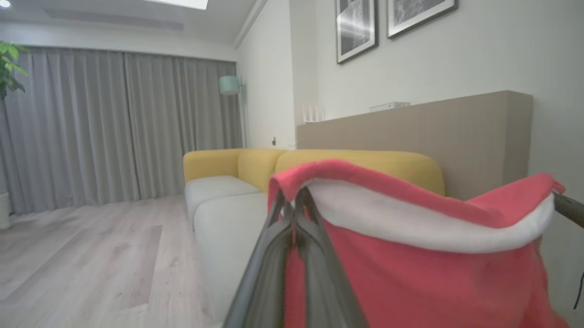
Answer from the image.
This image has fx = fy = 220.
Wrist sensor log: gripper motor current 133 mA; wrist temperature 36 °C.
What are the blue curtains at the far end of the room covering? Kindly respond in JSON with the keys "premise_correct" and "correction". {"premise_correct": false, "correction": "The curtains at the far end of the room are grey, not blue, and what lies behind them cannot be seen."}
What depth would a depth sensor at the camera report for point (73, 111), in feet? approximately 8.8 feet
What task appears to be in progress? The robot appears to be handling a piece of fabric, possibly to fold or spread it.
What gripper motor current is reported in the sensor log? 133 mA
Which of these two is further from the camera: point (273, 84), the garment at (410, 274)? point (273, 84)
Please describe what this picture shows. The picture shows a gripper holding a red and white piece of fabric in a room with a sofa, long curtains and framed pictures on the wall.
